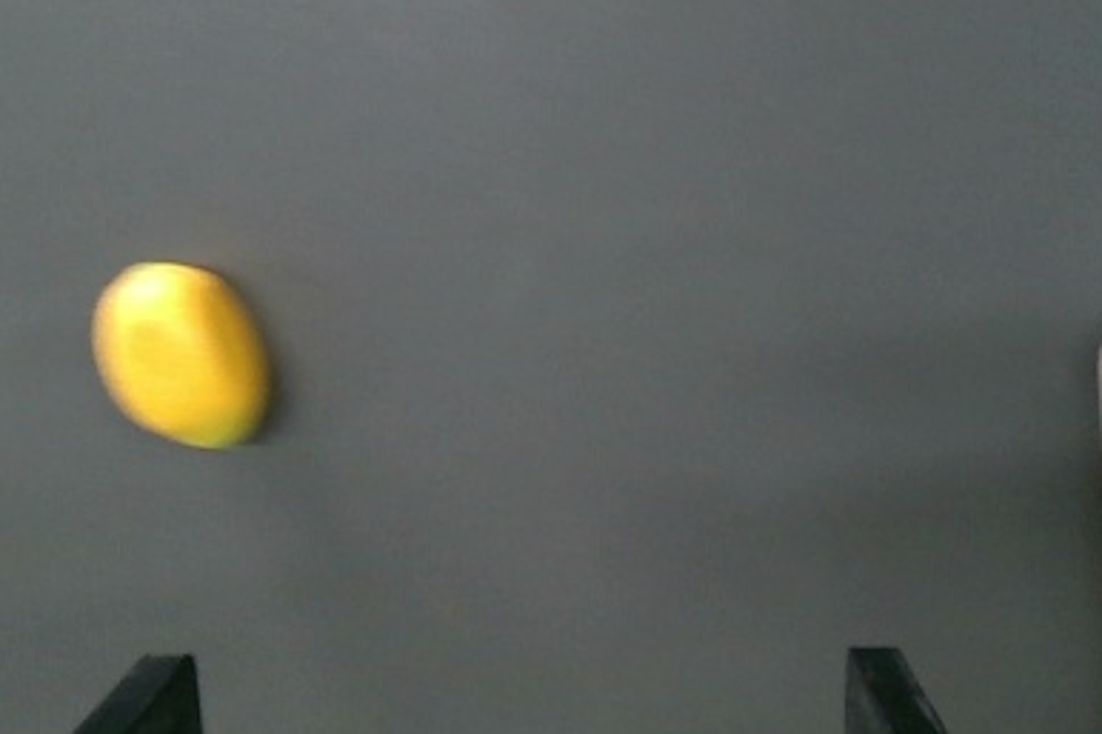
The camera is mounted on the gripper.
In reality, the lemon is seven centimetres wide.
